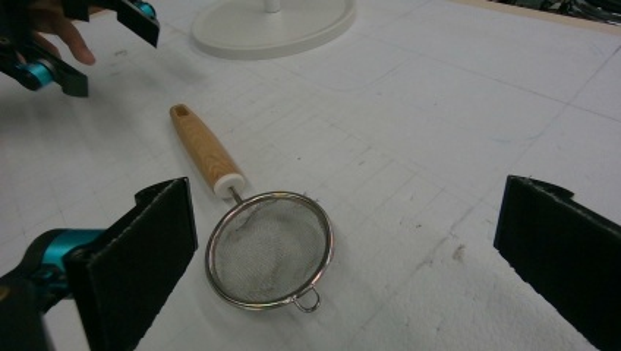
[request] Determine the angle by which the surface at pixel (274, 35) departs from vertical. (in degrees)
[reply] About 90°.
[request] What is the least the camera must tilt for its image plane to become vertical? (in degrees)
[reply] About 47°.
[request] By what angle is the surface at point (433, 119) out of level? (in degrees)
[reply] About 0°.
